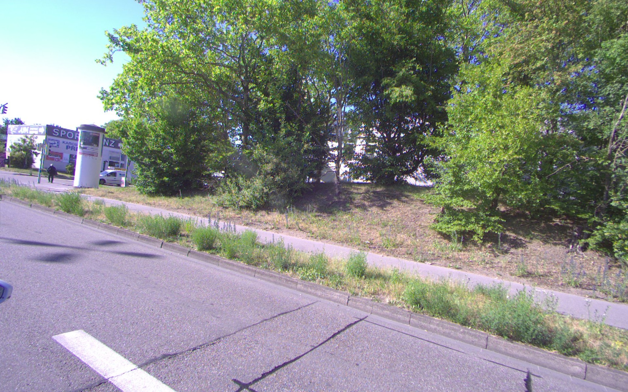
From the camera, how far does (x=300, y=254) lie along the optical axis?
7188mm

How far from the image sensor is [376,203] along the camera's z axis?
13.3 m

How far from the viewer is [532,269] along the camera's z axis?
8158 mm

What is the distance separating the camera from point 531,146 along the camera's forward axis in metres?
8.96

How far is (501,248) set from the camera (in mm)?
8926

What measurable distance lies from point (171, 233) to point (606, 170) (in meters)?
11.6

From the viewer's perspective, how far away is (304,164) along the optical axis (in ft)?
50.2

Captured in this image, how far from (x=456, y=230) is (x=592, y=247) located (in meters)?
3.18

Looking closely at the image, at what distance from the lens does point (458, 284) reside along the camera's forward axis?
6.06 m

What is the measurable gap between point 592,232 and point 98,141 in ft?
84.1

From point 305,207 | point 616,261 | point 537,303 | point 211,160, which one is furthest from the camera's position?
point 211,160

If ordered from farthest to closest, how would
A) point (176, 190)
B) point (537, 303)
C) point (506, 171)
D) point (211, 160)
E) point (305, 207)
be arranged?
point (176, 190) > point (211, 160) > point (305, 207) > point (506, 171) > point (537, 303)

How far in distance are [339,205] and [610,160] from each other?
846 centimetres

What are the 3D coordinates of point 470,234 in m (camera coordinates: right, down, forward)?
(4.87, 0.91, 10.17)

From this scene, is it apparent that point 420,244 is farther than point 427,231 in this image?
No

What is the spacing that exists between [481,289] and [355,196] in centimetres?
842

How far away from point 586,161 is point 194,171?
1542cm

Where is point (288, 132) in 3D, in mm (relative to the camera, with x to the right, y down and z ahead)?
(-1382, -3550, 16453)

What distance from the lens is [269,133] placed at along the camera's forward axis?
49.4 feet

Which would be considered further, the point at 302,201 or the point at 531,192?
the point at 302,201

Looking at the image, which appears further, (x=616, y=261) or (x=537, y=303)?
(x=616, y=261)

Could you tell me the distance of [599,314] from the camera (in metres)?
5.63

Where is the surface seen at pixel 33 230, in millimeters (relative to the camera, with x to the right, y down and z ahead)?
(-6912, 595, 7904)
